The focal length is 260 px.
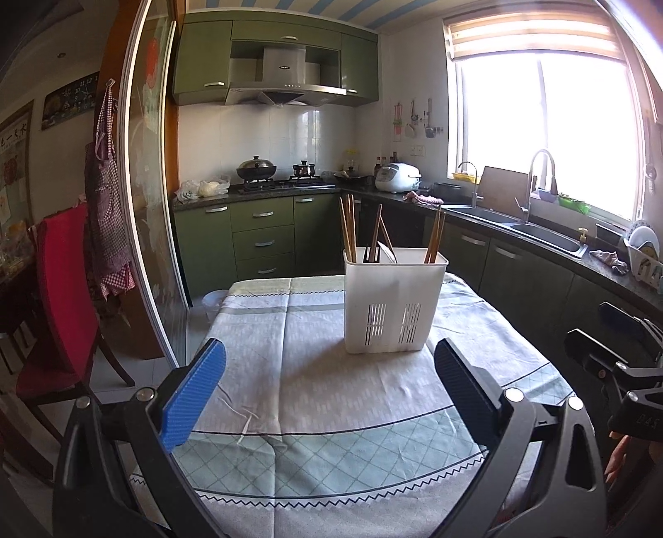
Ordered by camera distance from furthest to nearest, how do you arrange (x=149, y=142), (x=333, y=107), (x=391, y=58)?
(x=333, y=107), (x=391, y=58), (x=149, y=142)

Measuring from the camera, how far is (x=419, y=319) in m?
0.358

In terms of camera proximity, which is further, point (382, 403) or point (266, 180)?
point (266, 180)

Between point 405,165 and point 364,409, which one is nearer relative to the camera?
point 364,409

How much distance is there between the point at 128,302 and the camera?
103.6 centimetres

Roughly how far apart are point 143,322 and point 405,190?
6.033 feet

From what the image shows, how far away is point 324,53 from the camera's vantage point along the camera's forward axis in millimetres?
1626

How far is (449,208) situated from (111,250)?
5.507 ft

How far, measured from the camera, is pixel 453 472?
189 mm

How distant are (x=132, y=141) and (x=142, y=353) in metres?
1.175

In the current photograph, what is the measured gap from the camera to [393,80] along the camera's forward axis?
176.1 centimetres

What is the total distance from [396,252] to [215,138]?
2.098 m

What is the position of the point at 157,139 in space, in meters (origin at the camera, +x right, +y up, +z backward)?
(-0.999, 0.767, -1.089)

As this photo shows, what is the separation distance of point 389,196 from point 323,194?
56.6cm

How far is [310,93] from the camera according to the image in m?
1.658

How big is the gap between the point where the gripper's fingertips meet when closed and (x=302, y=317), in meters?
0.357

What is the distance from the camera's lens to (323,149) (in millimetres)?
2275

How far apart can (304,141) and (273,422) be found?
236.4cm

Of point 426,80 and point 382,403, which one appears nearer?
point 382,403

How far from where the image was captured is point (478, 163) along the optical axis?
1455 millimetres

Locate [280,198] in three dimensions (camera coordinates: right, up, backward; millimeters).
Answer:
(-350, 522, -1753)

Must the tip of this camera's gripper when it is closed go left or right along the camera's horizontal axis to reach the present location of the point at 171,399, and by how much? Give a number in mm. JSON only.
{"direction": "left", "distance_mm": 51}

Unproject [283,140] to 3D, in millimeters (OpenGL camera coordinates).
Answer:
(-418, 1193, -2076)

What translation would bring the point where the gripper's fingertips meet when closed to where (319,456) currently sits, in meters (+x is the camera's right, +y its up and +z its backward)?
(-0.010, -0.169, -0.097)

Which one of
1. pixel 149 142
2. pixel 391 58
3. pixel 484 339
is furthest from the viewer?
pixel 391 58

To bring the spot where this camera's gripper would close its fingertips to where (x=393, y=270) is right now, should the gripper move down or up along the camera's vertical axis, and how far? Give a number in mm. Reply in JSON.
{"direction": "up", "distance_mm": 35}

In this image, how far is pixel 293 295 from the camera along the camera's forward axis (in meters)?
0.558
